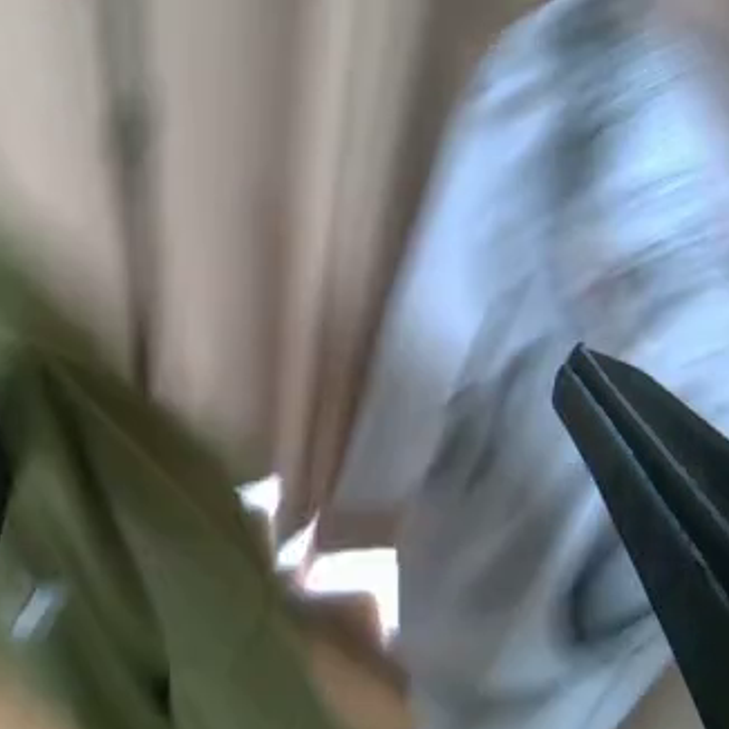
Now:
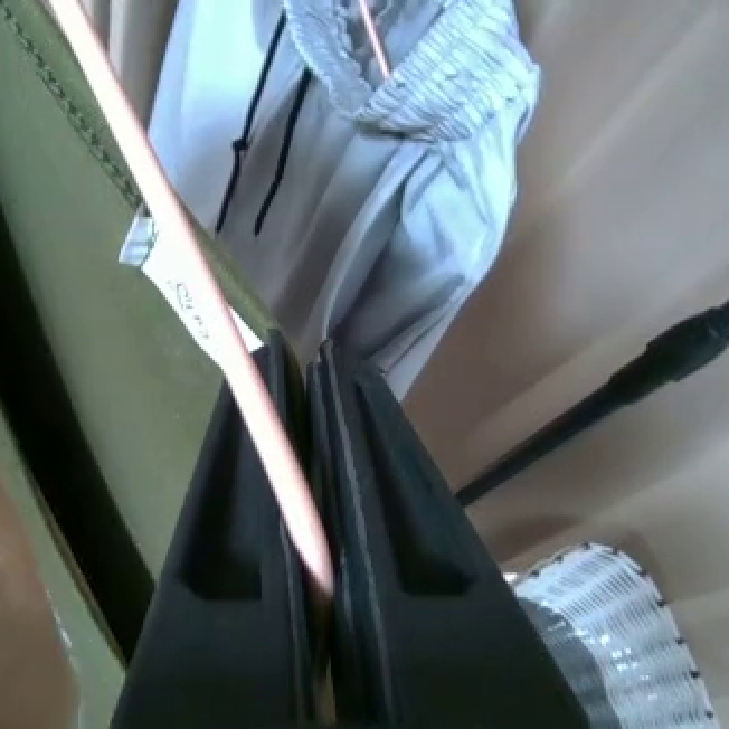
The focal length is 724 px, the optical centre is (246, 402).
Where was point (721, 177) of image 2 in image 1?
out of view
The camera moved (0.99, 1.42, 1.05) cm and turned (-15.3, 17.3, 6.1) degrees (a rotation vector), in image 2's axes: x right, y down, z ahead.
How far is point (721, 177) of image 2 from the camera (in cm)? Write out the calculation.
Same point in image 1: out of view, so can't triangulate
Depth by eye ~ 58.4 cm
